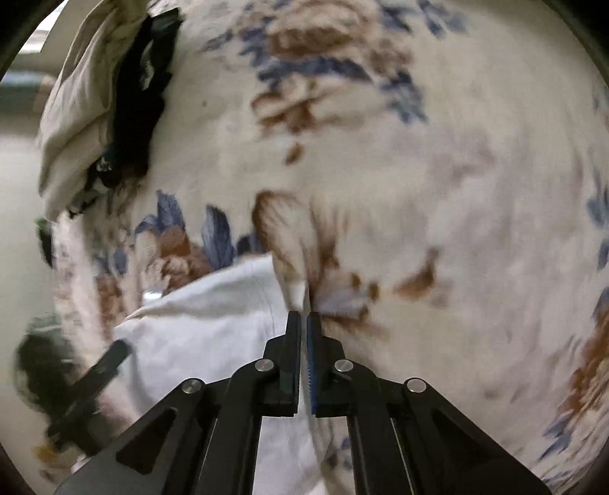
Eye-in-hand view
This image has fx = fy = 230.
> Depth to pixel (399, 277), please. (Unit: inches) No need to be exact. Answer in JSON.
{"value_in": 5}
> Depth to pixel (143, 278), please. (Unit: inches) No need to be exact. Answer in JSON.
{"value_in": 8}
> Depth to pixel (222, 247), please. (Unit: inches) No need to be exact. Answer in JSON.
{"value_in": 7}
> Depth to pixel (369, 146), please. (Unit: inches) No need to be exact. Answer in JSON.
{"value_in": 5}
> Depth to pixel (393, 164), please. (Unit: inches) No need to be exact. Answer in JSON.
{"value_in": 5}
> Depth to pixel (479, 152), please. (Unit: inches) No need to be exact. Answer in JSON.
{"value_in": 4}
